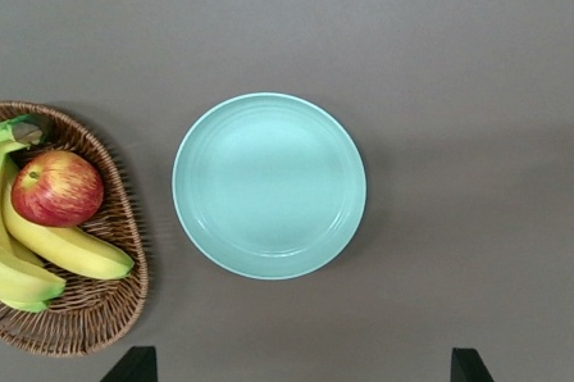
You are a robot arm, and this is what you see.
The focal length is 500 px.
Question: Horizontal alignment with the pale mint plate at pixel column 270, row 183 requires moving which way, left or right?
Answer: Left.

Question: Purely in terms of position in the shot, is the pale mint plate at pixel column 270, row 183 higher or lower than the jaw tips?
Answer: Higher.

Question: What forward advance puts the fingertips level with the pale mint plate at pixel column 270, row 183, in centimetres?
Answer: Around 36.5 cm.

